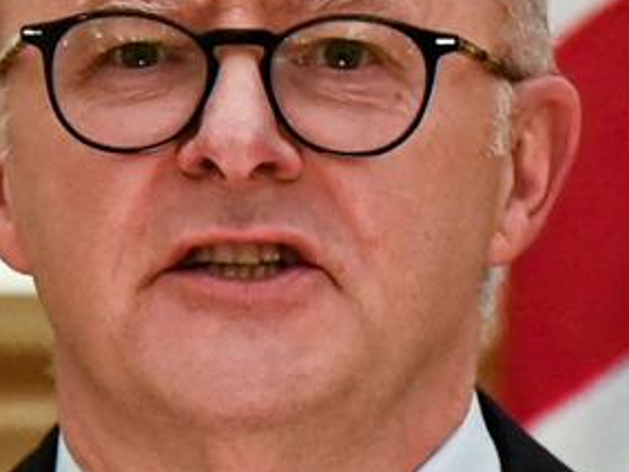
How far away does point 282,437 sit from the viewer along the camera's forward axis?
5.35 meters

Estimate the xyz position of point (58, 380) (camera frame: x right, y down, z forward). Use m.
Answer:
(-0.21, 0.12, 5.55)

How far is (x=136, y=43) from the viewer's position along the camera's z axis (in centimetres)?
525

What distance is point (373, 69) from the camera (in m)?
5.26

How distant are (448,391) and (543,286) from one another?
2.65m

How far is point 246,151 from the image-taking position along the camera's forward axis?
5089 mm

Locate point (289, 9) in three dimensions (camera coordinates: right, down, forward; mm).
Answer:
(-20, -176, 5216)

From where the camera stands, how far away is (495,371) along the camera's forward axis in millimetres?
9090

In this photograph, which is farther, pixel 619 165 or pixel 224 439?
pixel 619 165

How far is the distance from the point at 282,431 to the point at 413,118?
0.89ft

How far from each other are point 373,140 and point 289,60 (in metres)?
0.12

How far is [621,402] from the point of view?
814cm

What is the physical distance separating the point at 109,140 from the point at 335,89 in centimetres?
19

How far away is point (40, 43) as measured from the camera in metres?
5.35

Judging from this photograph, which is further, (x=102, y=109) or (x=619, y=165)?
(x=619, y=165)

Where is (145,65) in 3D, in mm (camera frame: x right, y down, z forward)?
(-133, -134, 5233)

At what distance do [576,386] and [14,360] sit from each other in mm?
1521

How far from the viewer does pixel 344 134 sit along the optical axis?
520 cm

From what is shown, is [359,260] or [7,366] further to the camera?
[7,366]

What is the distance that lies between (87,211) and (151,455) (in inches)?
9.3

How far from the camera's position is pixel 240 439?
5.33 m
